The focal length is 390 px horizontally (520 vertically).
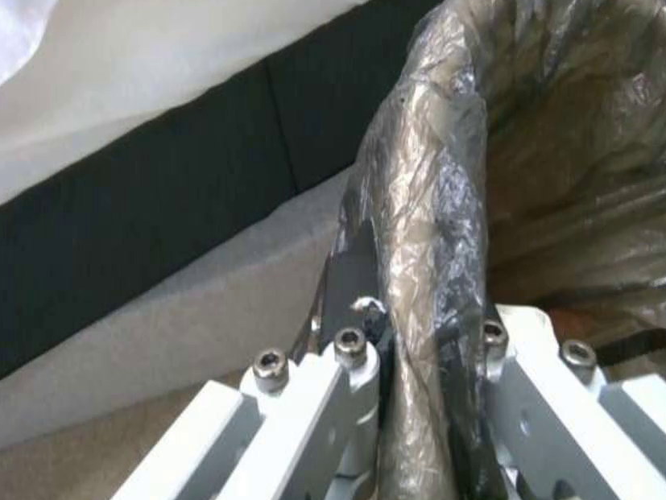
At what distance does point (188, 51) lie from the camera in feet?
0.848

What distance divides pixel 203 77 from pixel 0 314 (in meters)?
0.203

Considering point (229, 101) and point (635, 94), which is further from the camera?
point (229, 101)

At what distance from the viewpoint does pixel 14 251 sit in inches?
11.05

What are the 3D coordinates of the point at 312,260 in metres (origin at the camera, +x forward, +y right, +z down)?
(0.427, -0.021, 0.008)

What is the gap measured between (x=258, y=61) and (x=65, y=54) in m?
0.130

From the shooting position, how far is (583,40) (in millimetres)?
165

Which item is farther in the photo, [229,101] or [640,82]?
[229,101]

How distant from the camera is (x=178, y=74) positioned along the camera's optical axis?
26.3 centimetres

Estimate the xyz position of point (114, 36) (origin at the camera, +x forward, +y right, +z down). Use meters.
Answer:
(0.227, -0.125, -0.092)

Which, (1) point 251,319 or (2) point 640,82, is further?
(1) point 251,319

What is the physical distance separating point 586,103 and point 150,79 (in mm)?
252

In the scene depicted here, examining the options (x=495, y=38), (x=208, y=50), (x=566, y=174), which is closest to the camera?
(x=495, y=38)

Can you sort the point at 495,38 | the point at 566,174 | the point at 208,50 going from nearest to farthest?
1. the point at 495,38
2. the point at 566,174
3. the point at 208,50

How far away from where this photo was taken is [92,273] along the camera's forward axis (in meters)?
0.317

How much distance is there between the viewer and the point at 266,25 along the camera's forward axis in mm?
277

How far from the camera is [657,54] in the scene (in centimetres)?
16.8

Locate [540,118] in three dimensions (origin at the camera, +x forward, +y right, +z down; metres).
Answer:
(0.189, 0.102, -0.048)

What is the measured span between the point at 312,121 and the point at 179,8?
0.151 meters

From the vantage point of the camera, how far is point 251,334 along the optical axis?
17.78 inches

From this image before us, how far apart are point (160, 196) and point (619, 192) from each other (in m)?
0.310

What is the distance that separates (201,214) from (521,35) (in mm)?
273

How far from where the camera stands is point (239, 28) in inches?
10.57
